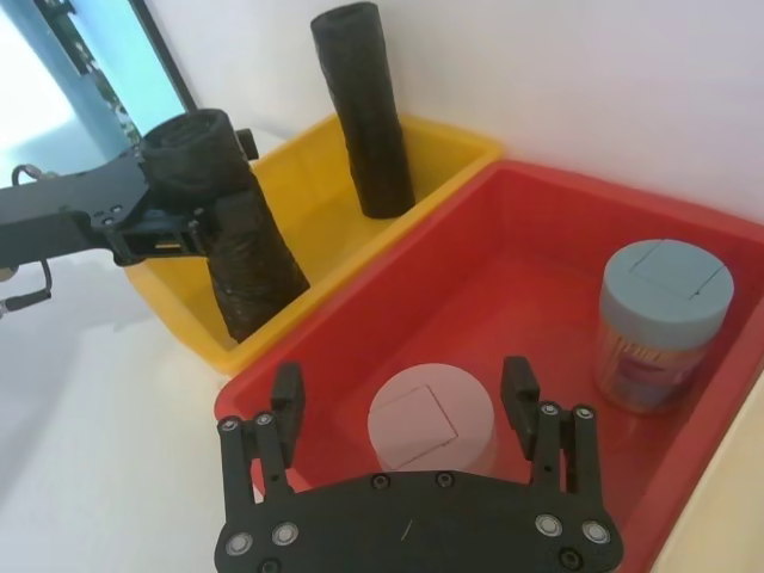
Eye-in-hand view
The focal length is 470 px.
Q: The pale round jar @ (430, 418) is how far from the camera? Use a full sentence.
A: The estimated depth of the pale round jar @ (430, 418) from the camera is 17.8cm.
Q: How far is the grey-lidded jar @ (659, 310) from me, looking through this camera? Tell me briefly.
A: The grey-lidded jar @ (659, 310) lies at roughly 18.9cm from the camera.
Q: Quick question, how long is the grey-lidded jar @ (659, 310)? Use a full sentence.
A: The overall length of the grey-lidded jar @ (659, 310) works out to 8.7cm.
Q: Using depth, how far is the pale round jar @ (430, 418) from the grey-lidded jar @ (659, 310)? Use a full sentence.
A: The vector from the pale round jar @ (430, 418) to the grey-lidded jar @ (659, 310) has a length of 10.3cm.
